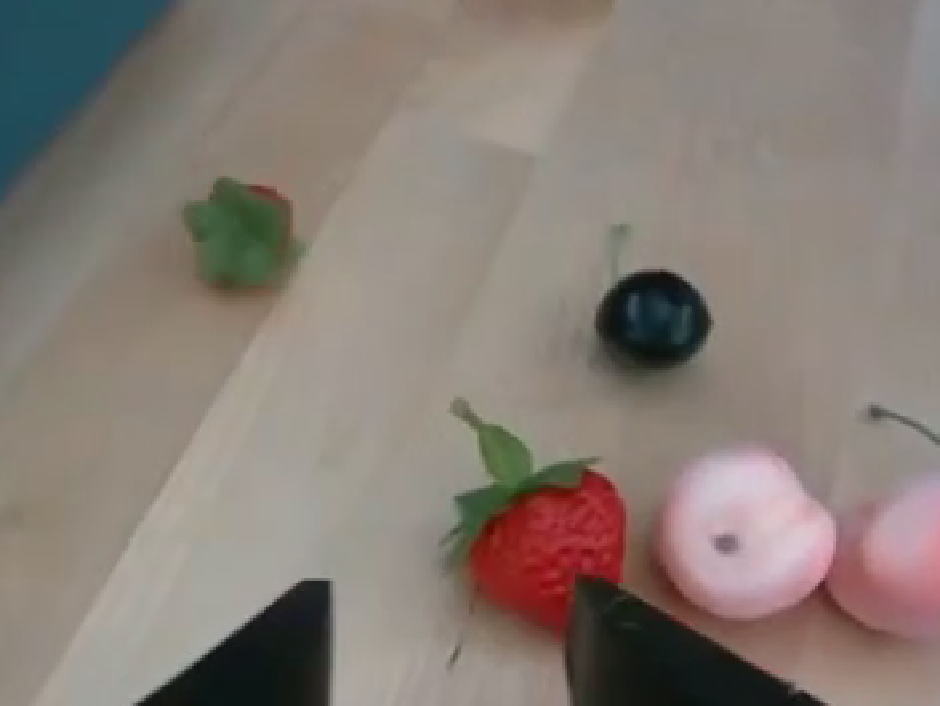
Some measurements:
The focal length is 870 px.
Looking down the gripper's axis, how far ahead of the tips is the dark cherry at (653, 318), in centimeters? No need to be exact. Around 10 cm forward.
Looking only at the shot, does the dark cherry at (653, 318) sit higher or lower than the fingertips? The dark cherry at (653, 318) is higher in the shot.
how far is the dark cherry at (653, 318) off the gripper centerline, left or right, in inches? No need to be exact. 2 in right to line up with the dark cherry at (653, 318).
